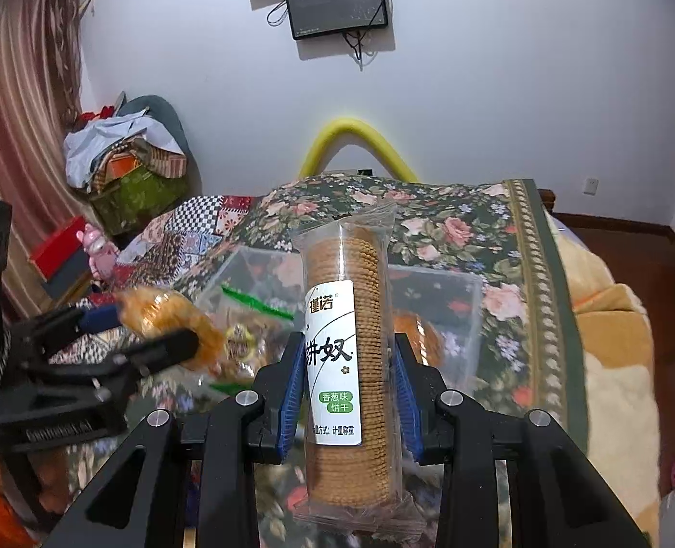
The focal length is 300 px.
closer: the box at [455, 297] or the point at [343, 162]: The box at [455, 297].
